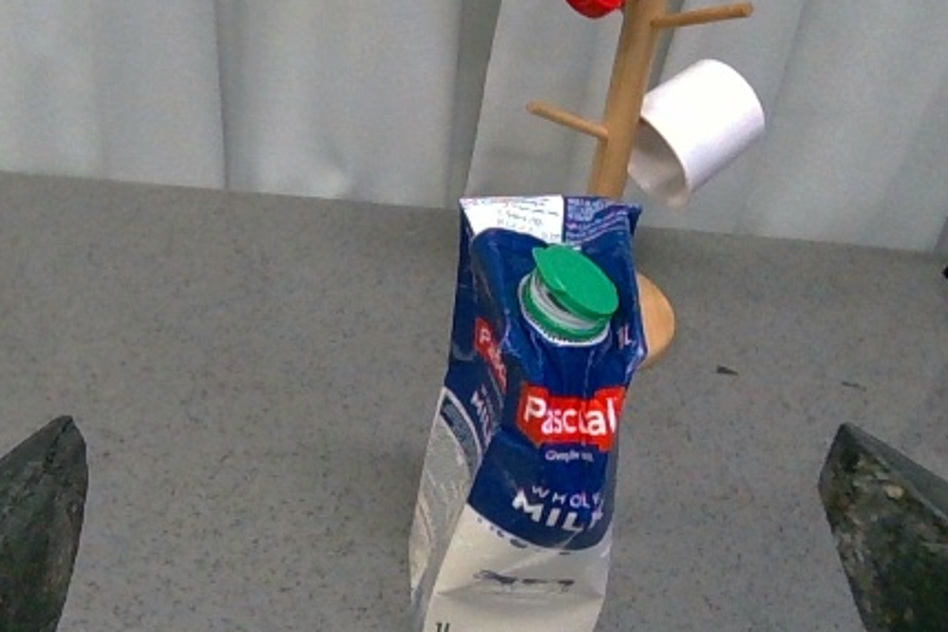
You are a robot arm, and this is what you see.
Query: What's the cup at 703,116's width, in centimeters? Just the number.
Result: 9
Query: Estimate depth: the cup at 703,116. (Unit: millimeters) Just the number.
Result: 522
